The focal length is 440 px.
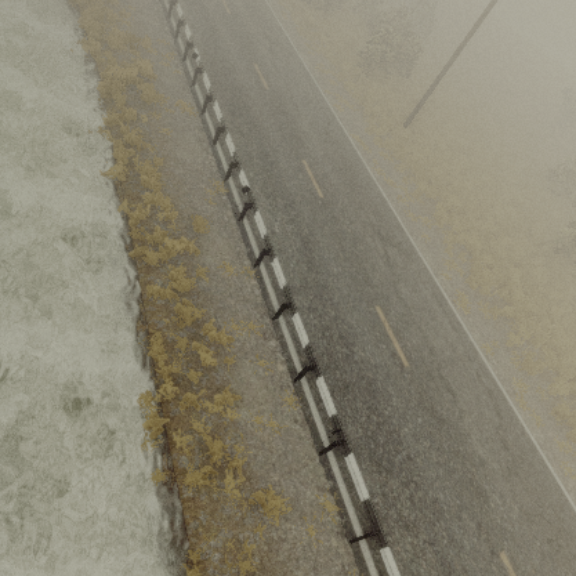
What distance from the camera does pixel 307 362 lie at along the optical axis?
40.1 feet

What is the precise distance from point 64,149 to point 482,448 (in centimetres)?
1601

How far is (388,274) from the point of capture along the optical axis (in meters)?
16.1

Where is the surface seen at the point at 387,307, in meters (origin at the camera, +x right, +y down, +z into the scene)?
(3.25, 0.69, 14.93)

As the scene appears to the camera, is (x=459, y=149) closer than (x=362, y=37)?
Yes

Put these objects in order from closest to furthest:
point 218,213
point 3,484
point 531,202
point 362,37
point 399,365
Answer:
point 3,484 → point 399,365 → point 218,213 → point 531,202 → point 362,37

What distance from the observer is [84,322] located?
10979mm

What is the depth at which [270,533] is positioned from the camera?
913 centimetres

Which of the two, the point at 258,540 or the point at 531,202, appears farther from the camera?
the point at 531,202

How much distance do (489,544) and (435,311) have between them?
7.47 meters

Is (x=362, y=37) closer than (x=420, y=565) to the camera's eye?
No

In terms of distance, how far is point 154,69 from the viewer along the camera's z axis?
62.2 ft

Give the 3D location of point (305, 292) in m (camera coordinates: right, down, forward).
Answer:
(0.52, 0.17, 13.89)

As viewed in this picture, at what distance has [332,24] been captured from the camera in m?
32.2

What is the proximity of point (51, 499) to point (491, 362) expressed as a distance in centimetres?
1396

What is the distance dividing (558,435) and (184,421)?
486 inches

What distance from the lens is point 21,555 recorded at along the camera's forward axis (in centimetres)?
759

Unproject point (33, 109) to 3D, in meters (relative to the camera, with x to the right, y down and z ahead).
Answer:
(-8.90, -6.17, 15.19)

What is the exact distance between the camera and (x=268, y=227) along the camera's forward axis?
49.8 feet

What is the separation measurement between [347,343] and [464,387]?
4.12m

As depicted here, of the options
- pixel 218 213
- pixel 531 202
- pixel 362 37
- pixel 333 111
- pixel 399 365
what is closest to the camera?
pixel 399 365

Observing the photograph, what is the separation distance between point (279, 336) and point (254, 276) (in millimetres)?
2205
